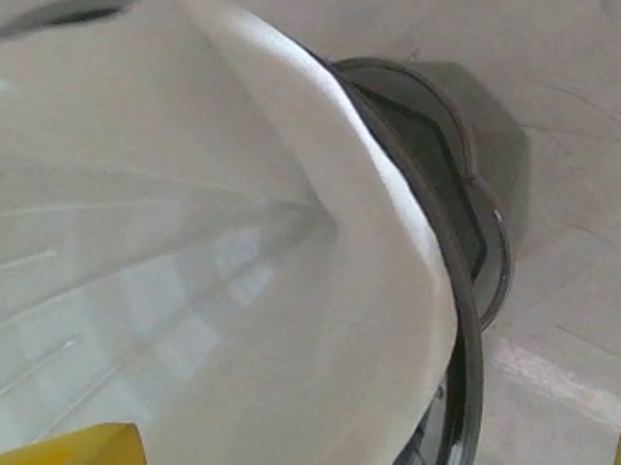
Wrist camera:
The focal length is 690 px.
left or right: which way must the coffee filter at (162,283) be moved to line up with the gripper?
right
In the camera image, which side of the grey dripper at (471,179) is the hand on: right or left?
left
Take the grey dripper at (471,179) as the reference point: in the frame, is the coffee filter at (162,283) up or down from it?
down
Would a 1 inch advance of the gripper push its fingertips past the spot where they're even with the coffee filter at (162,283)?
no
